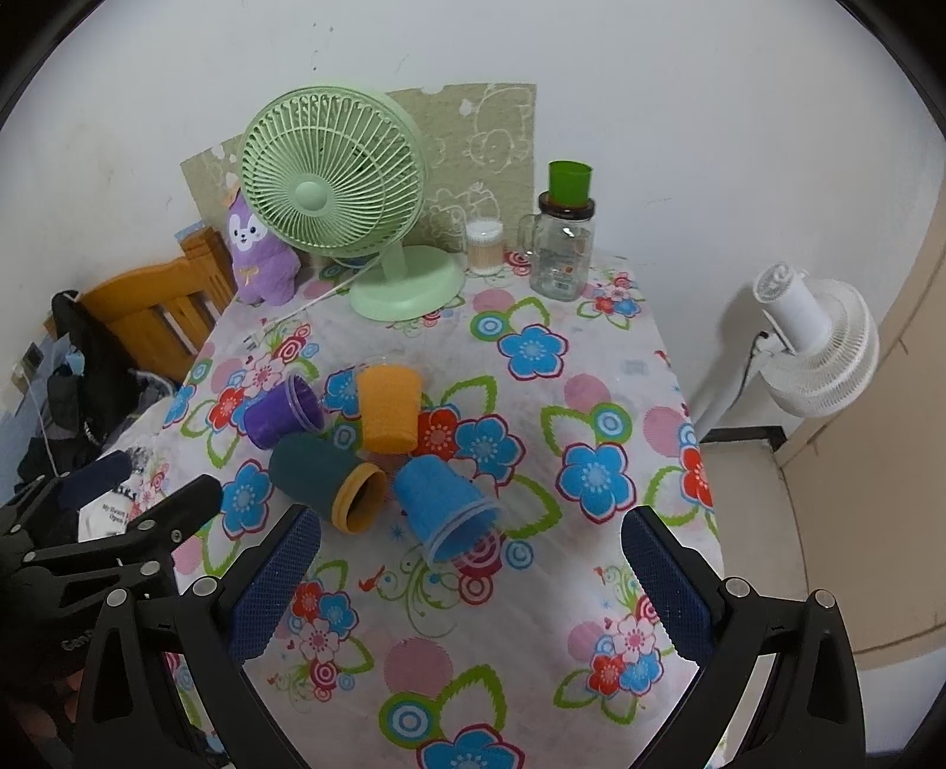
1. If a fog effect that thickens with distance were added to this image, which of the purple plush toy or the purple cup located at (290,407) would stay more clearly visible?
the purple cup
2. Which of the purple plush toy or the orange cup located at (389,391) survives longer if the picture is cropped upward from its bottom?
the purple plush toy
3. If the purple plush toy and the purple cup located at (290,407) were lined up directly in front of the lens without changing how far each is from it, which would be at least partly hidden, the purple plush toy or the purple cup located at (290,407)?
the purple plush toy
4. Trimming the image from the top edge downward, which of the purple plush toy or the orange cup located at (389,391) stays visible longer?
the orange cup
